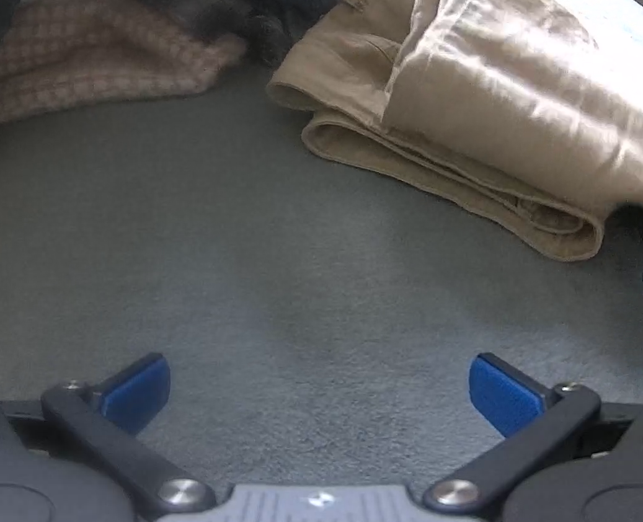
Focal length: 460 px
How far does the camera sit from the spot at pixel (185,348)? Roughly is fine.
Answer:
16 centimeters
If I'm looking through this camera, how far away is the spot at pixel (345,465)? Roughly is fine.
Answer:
14 centimeters
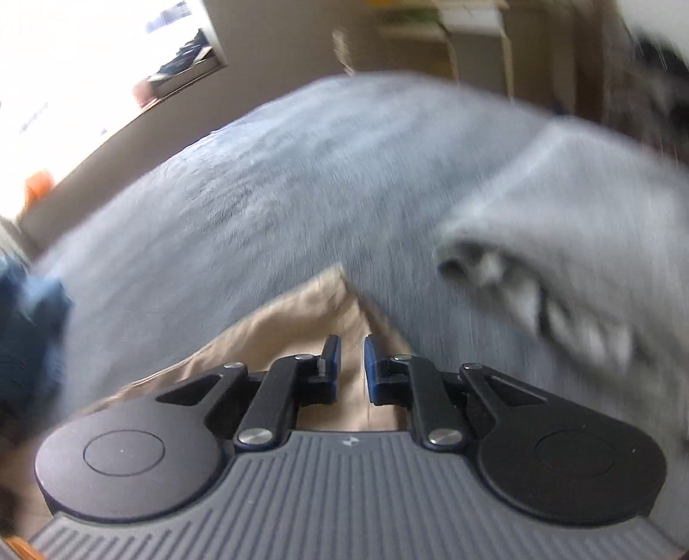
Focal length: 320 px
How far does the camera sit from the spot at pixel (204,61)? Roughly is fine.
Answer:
121 centimeters
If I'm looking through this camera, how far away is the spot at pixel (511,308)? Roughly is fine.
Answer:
19 centimeters
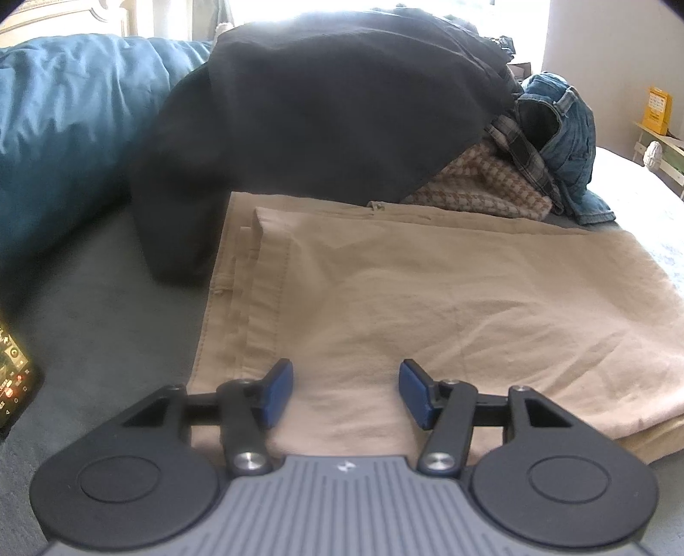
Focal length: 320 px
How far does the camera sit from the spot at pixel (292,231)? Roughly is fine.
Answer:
19 centimeters
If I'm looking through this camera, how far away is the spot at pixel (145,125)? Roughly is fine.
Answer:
32 centimeters
